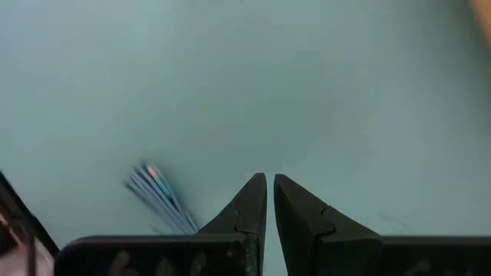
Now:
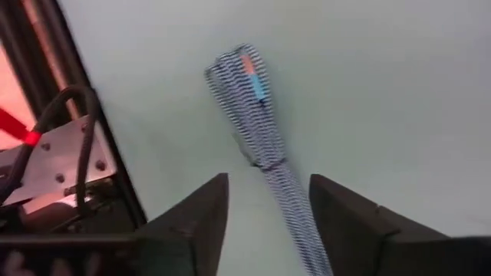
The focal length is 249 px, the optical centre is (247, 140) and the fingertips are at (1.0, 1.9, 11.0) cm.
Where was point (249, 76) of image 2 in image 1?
[156, 181]
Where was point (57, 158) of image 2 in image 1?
out of view
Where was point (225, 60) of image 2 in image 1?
[137, 174]
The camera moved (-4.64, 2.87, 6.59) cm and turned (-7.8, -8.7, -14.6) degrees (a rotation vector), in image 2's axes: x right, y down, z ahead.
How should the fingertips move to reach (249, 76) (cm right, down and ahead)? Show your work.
Same point in image 1: (156, 181)
Lens distortion: small
Corrected for the turn = (156, 181) rotated by (7.8, 8.7, 14.6) degrees = (194, 128)
Shift in x = 194 - 249 = -55 px
Pixels from centre = 194 - 247 = -53 px
Depth = (focal length * move right - pixels from centre * move ahead) / shift = (249 * (-4.64) - (-53) * 6.59) / (-55) = (-1155.36 - (-349.27)) / (-55) = -806.09 / (-55) = 14.7 cm
Right of the camera = (x - centre x) * depth / focal length = (249 - 247) * 14.7 / 249 = 0.1 cm
Down from the camera = (y - centre y) * depth / focal length = (76 - 140) * 14.7 / 249 = -3.8 cm
From the fingertips = (right, down, depth) - fingertips = (0.1, -3.8, 14.7) - (1.0, 1.9, 11.0) = (-0.9, -5.7, 3.7) cm
Would the fingertips close on that exact spot? no
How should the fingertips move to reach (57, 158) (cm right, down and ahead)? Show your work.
Same point in image 1: out of view, so can't triangulate
Depth ~ 20.9 cm
Right of the camera ~ -16.2 cm
Down from the camera ~ 1.5 cm
From the fingertips = (right, down, depth) - fingertips = (-16.2, 1.5, 20.9) - (1.0, 1.9, 11.0) = (-17.2, -0.4, 9.9) cm
Would the fingertips close on that exact spot? no
